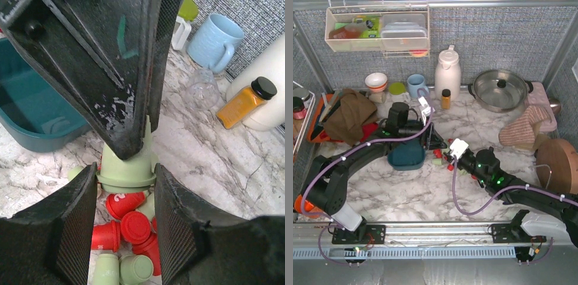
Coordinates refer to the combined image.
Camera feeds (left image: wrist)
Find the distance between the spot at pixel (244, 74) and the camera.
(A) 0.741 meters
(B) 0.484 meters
(B)
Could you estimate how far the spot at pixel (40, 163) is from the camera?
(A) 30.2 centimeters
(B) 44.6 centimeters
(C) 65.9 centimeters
(A)
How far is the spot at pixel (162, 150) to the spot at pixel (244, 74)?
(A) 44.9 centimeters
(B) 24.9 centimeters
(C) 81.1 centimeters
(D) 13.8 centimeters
(B)
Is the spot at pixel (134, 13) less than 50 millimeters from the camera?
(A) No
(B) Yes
(A)
